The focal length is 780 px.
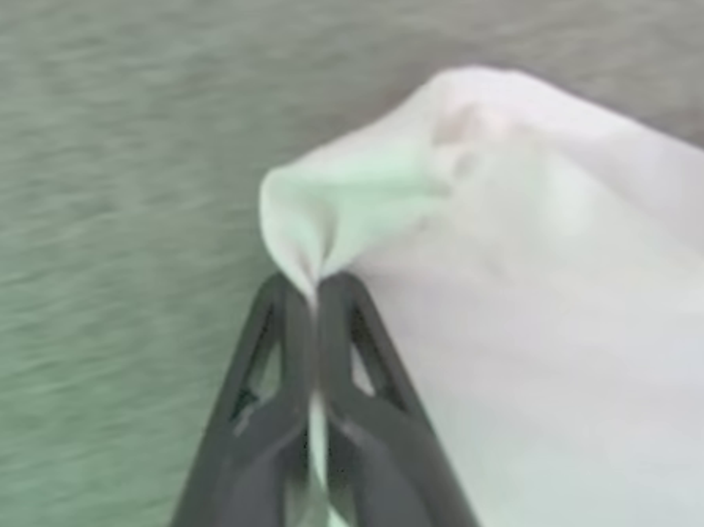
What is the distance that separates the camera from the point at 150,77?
0.09 metres

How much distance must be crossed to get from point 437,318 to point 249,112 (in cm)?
3.6

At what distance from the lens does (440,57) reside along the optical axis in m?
0.09

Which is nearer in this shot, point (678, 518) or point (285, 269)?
point (285, 269)

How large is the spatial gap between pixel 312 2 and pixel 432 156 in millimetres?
24

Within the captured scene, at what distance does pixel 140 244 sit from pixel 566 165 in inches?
2.17

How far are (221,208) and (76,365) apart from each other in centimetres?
2.9

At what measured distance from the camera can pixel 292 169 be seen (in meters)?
0.10

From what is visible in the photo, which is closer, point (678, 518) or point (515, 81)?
point (515, 81)

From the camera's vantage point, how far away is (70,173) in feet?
0.31

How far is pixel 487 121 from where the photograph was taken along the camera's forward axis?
95 millimetres

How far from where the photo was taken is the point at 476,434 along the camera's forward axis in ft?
0.36

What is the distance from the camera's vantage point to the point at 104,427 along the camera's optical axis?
0.11 meters

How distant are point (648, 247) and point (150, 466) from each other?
74 mm

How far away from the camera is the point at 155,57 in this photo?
91 mm

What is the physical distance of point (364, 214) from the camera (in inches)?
3.80

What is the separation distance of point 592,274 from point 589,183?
13 millimetres

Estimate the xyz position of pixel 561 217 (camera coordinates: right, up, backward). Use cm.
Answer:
(2.7, 0.6, -10.1)

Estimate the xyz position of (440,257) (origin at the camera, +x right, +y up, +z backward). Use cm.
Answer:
(1.1, 0.1, -10.0)

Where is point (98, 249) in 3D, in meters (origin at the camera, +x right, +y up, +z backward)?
(-0.032, 0.002, -0.098)
